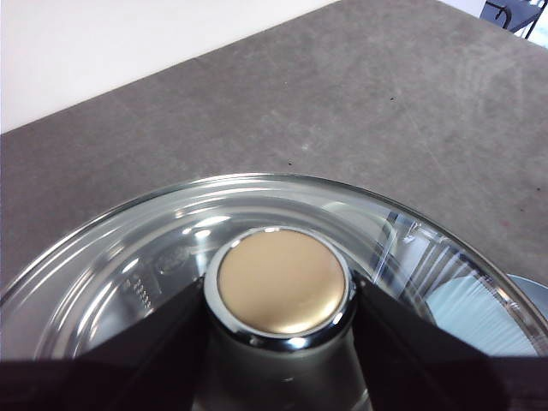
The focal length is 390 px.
Which one is more in the foreground, the spot at (32,264) or the spot at (53,104)?

spot at (32,264)

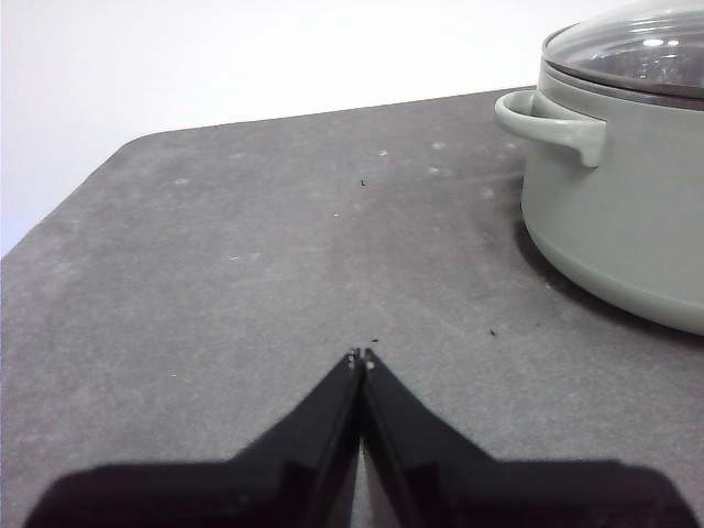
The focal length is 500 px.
Which one is more in the foreground, the spot at (273,171) or the spot at (661,322)?

spot at (661,322)

